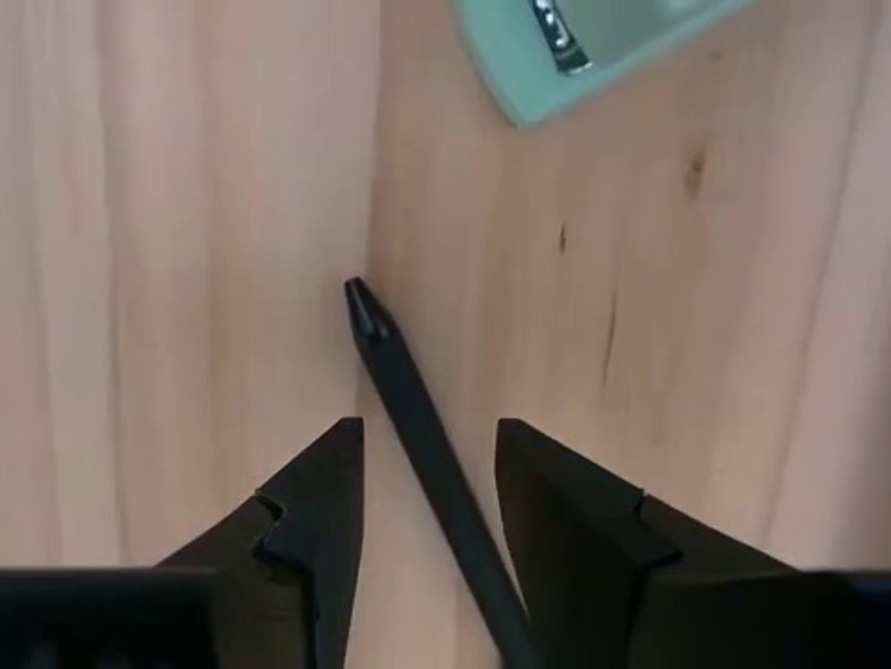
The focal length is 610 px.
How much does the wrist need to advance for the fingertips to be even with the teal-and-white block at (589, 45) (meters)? 0.029
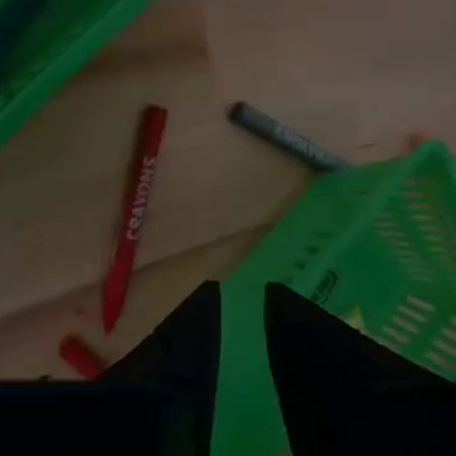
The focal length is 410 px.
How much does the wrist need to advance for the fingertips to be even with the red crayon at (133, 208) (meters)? 0.055
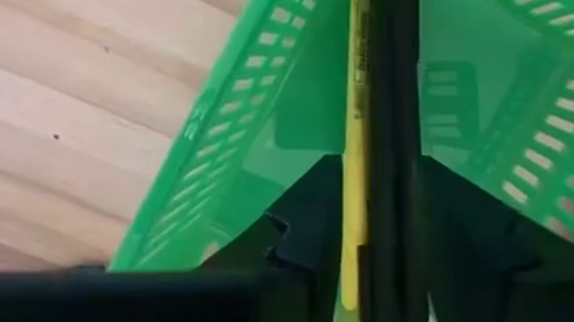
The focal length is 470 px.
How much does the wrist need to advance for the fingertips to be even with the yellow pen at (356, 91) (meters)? 0.039
